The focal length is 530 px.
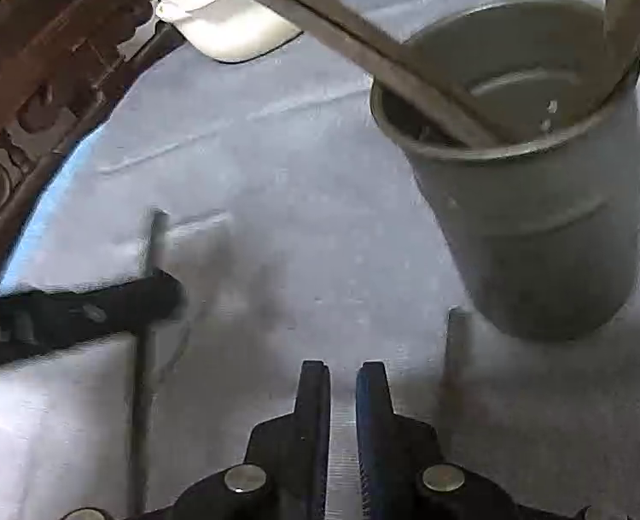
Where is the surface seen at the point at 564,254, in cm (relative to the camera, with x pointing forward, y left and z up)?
(13.9, -7.0, 0.1)

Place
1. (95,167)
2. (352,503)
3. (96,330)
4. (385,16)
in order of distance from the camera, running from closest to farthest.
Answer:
(96,330) < (352,503) < (385,16) < (95,167)

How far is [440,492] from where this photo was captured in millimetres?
75

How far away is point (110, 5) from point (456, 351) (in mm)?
599

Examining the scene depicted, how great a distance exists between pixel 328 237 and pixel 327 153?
7.1 centimetres

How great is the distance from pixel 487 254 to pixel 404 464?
0.271 ft

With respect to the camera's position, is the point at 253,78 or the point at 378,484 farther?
the point at 253,78

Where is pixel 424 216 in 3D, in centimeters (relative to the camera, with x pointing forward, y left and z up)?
(24.6, -5.0, 2.1)

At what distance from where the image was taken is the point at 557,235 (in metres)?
0.132

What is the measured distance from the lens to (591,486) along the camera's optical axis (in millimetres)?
141

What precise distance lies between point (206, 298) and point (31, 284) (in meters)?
0.216

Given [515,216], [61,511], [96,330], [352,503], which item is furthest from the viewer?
[61,511]

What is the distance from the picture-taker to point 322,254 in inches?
10.31

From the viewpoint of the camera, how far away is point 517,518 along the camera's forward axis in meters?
0.068

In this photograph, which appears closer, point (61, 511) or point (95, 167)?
point (61, 511)

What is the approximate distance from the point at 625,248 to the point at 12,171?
55.8cm

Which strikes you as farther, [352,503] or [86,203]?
[86,203]

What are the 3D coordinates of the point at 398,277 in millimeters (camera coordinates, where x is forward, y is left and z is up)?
(231, -35, -8)

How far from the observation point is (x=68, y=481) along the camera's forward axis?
244mm

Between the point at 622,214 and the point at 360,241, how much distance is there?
0.138 m

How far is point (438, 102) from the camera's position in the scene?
14.9 cm

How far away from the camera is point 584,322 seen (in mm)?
167

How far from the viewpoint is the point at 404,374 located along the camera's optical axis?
0.655 feet
